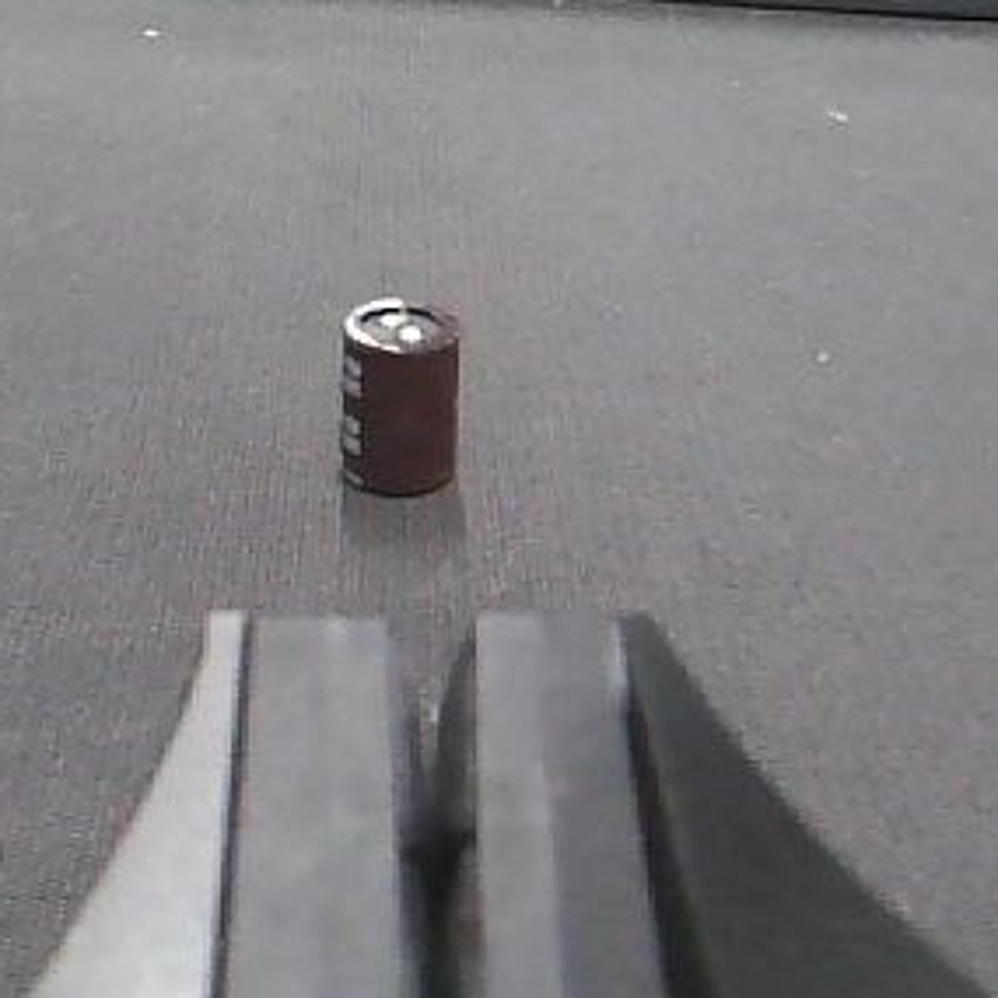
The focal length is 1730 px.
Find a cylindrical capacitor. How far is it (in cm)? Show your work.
Pixel: (404, 348)
Edges: (402, 302), (402, 495)
Apparent size = 495 - 302 = 193 px
Physical size ~ 4.8 cm
Depth = focal length * physical size / apparent size = 1730 * 4.8 / 193 = 43.0 cm
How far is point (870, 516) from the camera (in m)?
0.440
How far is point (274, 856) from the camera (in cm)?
9.0
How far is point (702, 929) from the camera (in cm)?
8.2
